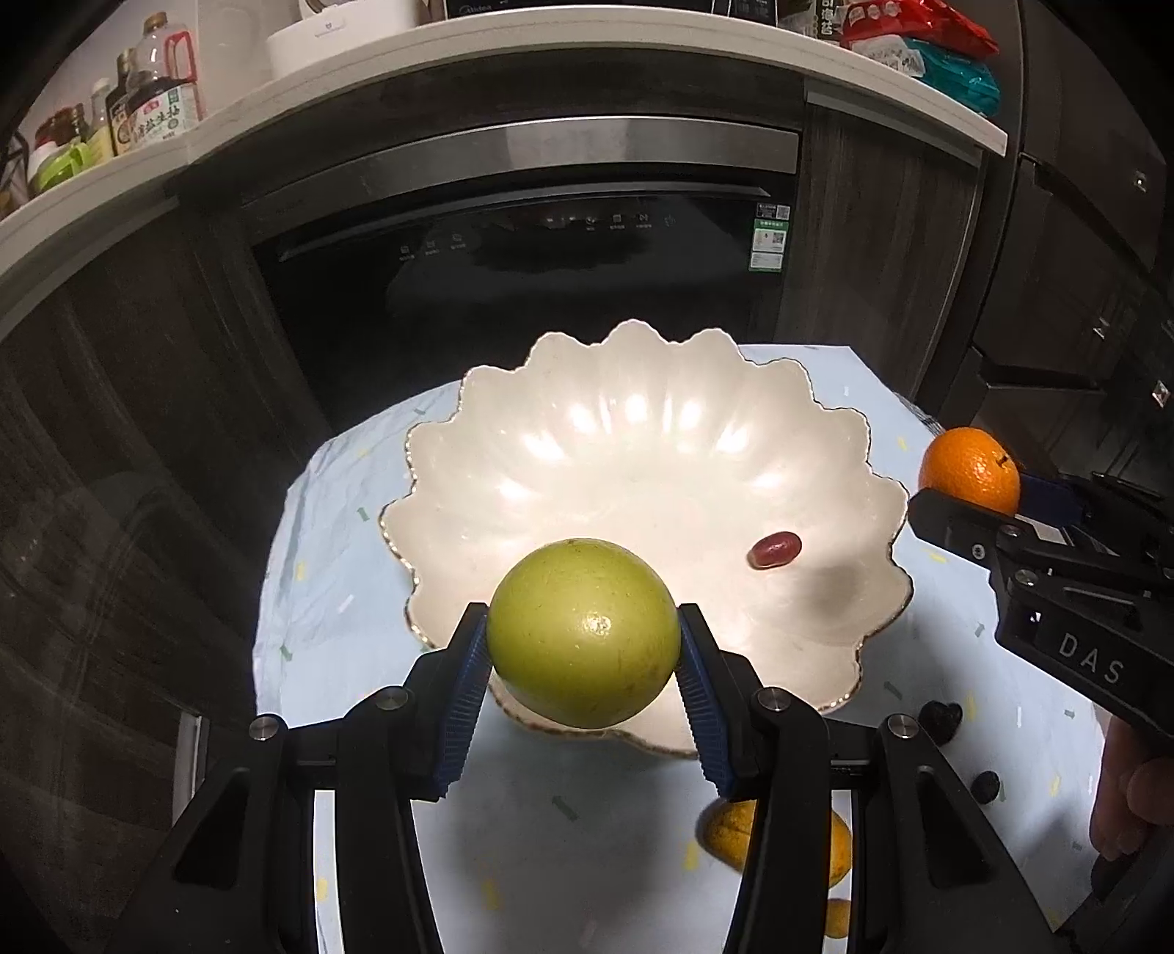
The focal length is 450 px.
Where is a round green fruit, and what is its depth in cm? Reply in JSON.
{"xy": [584, 632], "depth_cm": 9.2}
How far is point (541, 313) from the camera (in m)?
0.467
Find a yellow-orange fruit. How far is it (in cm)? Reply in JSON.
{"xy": [734, 830], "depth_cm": 15.0}
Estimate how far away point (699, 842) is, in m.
0.163
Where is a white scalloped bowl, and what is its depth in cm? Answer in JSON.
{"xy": [646, 412], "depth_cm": 32.2}
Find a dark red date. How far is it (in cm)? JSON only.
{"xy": [775, 551], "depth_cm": 24.4}
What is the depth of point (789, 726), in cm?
6.4
